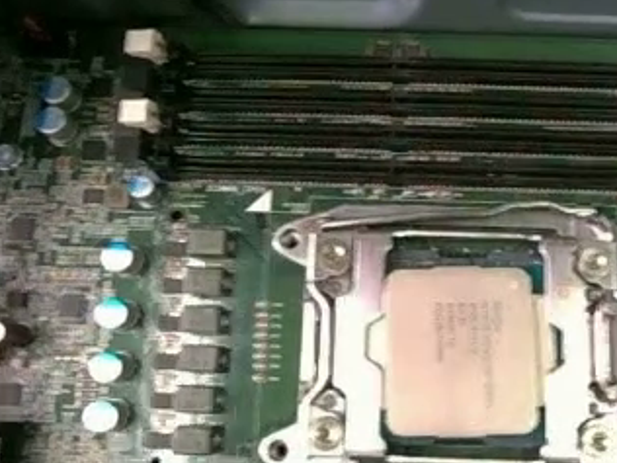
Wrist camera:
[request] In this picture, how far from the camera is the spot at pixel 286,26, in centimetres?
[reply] The camera is 23.0 centimeters from the spot at pixel 286,26.
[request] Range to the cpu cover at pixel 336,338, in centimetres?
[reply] The cpu cover at pixel 336,338 sits about 20.2 centimeters away.
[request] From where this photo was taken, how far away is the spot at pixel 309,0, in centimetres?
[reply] It's about 22.2 centimeters away.
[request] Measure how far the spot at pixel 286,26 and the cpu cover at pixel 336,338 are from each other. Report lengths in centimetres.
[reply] ~9.4 centimeters
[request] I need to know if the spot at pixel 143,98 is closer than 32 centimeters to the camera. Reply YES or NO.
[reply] YES.
